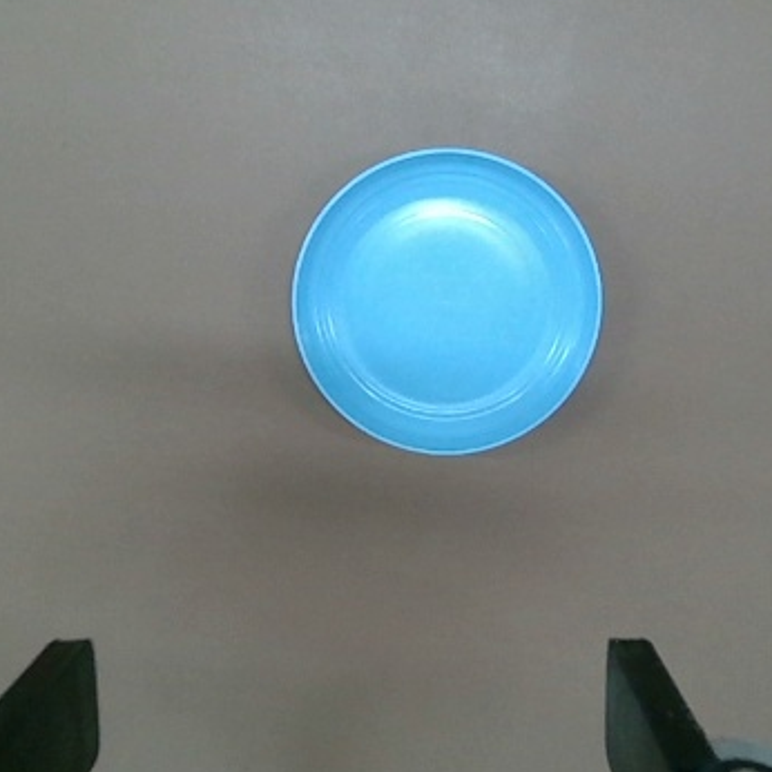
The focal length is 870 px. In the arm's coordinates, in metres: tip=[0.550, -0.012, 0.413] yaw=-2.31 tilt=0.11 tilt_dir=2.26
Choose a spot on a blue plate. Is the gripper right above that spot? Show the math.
Blue plate: pixel (449, 271)
Where the gripper would land: (402, 305)
Offset right in the picture ~ 0.031 m
Offset up in the picture ~ 0.022 m
Picture right, in the arm's axes = (cos(yaw), sin(yaw)) = (cos(-2.31), sin(-2.31)) = (-0.674, -0.739)
Picture up, in the arm's axes = (-sin(yaw), cos(yaw)) = (0.739, -0.674)
Move = offset right * picture right + offset up * picture up = 0.031 * (-0.674, -0.739) + 0.022 * (0.739, -0.674) = (-0.005, -0.038) m
Goal = tip + move = (0.550, -0.012) + (-0.005, -0.038) = (0.545, -0.050) m
Length of the move = sqrt((-0.005)**2 + (-0.038)**2) = 0.038 m
Lined up (within 0.02 m)? 0.038 >= 0.02, so no
